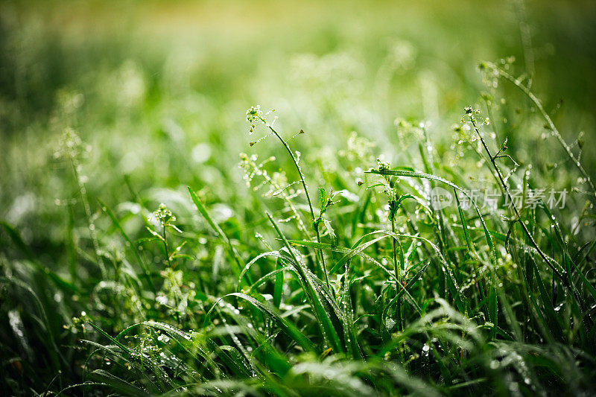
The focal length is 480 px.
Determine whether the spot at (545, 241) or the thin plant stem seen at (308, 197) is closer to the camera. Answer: thin plant stem seen at (308, 197)
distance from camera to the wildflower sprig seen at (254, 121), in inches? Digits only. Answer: 15.3
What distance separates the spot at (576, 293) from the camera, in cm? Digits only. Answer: 43.6
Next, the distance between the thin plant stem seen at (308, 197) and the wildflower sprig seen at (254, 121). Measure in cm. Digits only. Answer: 7.6
